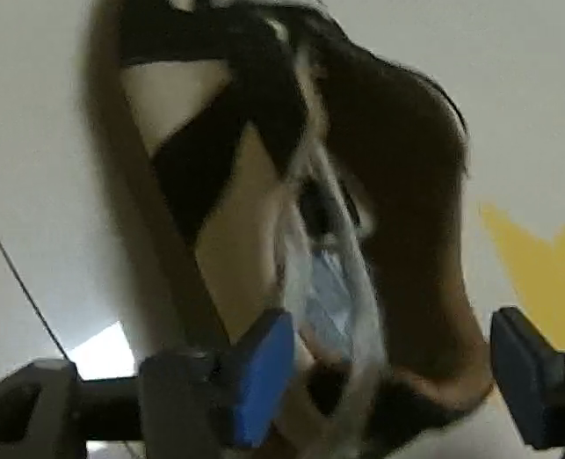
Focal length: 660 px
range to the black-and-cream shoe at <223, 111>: 8.4 in.
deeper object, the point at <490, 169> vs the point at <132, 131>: The point at <490, 169>.
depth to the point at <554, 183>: 15.7 in.
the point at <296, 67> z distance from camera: 7.8 in.
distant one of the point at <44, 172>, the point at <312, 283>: The point at <44, 172>.
